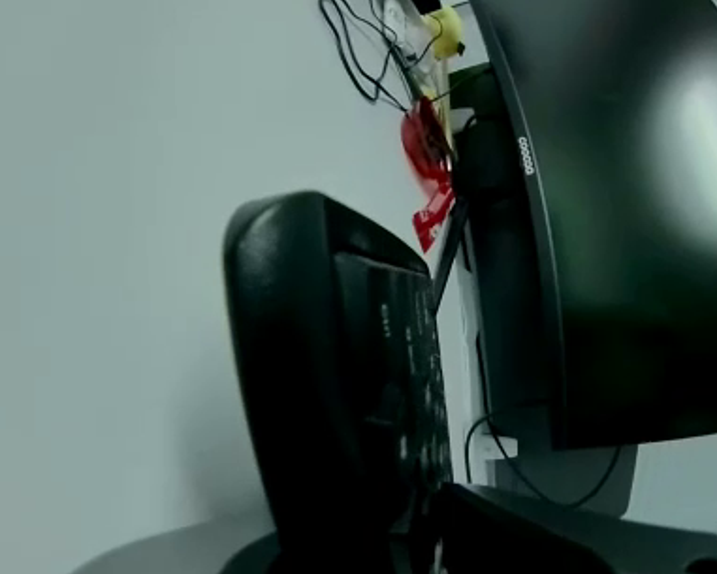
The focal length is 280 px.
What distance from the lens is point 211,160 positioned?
106 millimetres

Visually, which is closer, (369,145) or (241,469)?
(241,469)

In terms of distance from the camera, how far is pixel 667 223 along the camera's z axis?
182 millimetres

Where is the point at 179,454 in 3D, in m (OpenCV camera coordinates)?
(-0.057, 0.048, 0.073)

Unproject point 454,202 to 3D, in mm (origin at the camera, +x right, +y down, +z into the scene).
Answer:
(110, -103, 327)

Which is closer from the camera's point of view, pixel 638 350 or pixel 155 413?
pixel 155 413

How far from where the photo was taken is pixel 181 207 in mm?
94

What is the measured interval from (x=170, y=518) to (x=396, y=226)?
8.84 inches

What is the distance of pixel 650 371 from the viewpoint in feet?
0.577

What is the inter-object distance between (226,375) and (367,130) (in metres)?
0.203

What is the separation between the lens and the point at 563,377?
0.725ft

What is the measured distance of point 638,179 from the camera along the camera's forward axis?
0.199 meters

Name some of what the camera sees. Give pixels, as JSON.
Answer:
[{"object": "keyboard", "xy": [347, 411]}]

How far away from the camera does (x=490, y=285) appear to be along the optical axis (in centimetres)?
40.5

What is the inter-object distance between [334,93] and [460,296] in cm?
28.4

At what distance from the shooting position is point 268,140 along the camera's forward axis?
0.434 ft

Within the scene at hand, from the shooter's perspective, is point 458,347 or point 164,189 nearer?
point 164,189

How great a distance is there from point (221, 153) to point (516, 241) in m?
0.386
